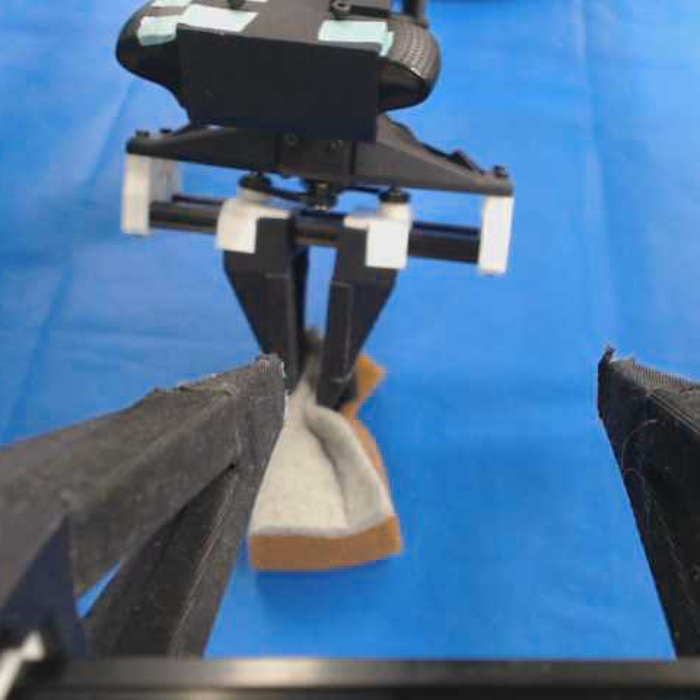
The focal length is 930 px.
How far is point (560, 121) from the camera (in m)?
0.51
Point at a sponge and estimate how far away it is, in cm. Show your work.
Position in the image: (324, 514)
Endpoints: (307, 373), (328, 568)
Span in pixels = √((328 − 307)² + (568 − 373)²) = 196 px
True span ≈ 7.8 cm
Depth = focal length × true span ÷ span in pixels = 930 × 7.8 ÷ 196 = 37.0 cm
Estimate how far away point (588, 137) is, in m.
0.51
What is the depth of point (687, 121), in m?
0.52
